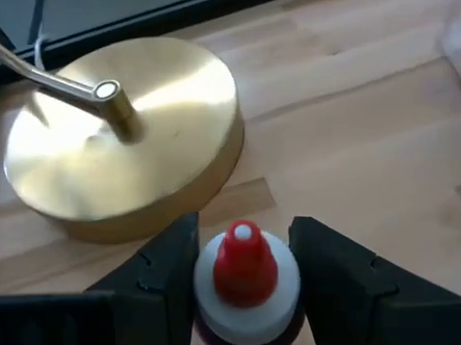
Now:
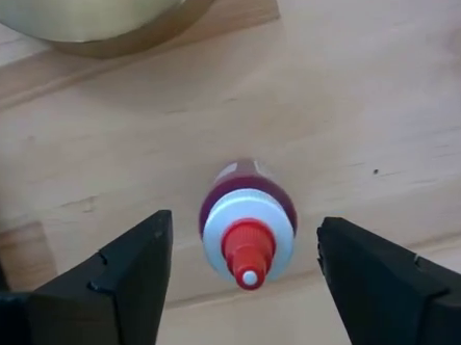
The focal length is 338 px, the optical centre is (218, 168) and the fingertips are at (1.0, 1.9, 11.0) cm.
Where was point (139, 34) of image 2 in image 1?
[140, 215]
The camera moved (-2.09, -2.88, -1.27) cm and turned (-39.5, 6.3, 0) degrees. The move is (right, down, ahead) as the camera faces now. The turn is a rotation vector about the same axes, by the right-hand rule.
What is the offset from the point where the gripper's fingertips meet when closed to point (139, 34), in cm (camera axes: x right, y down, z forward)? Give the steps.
Match in image 1: (140, 215)
Lens distortion: small
Without the rotation = (140, 215) rotated by (39.5, -6.3, 0) degrees = (81, -43)
Disparity in y = -43 - 34 = -77 px
Pixels from centre = -43 - 168 = -211 px
Depth = (focal length · move down - pixels from centre · move ahead) / disparity = (338 · (-2.88) - (-211) · (-1.27)) / (-77) = (-973.44 - 267.97) / (-77) = -1241.41 / (-77) = 16.1 cm
Right of the camera = (x - centre x) · depth / focal length = (139 - 218) · 16.1 / 338 = -3.8 cm
Down from the camera = (y - centre y) · depth / focal length = (34 - 168) · 16.1 / 338 = -6.4 cm
From the fingertips = (right, down, depth) - fingertips = (-3.8, -6.4, 16.1) - (1.0, 1.9, 11.0) = (-4.8, -8.3, 5.1) cm
Between the fingers? no
